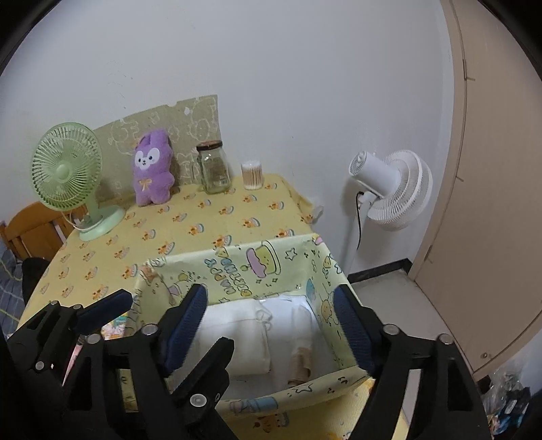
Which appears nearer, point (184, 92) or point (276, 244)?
point (276, 244)

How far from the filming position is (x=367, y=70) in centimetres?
50.2

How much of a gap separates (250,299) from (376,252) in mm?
1004

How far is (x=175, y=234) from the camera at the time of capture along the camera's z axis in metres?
0.411

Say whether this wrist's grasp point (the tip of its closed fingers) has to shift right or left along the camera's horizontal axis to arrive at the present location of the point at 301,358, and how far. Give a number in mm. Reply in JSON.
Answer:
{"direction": "right", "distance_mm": 31}

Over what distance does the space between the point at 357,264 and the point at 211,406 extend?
1.118 meters

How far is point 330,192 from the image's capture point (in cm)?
76.4

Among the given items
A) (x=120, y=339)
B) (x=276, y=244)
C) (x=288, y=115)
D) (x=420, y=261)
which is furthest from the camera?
(x=420, y=261)

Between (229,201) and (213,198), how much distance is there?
54 millimetres

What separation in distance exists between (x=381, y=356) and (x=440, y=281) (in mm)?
1256

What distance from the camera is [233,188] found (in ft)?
1.917

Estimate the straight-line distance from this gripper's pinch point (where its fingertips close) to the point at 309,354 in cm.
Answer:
10.6

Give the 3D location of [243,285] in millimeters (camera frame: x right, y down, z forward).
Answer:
(-29, 59, 232)

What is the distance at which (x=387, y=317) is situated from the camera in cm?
95.0

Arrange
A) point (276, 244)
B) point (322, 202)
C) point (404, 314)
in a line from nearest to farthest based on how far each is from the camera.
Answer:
1. point (276, 244)
2. point (322, 202)
3. point (404, 314)

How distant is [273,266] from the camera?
0.226 metres

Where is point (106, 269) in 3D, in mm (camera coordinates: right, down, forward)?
(-333, 74, 325)

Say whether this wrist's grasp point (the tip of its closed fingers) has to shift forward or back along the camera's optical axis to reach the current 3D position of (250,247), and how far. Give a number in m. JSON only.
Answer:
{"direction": "forward", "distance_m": 0.083}

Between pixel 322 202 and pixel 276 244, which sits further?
pixel 322 202

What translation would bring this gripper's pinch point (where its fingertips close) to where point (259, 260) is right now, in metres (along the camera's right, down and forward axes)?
(-0.012, -0.008, 0.089)

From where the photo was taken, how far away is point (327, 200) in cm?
78.4

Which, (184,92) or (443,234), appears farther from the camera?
(443,234)

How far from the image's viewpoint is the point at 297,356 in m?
0.182

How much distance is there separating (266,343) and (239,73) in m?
0.654

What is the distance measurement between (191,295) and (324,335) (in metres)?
0.163

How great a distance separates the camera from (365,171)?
0.543 metres

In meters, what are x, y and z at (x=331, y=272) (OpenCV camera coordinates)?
(0.056, 0.036, 0.183)
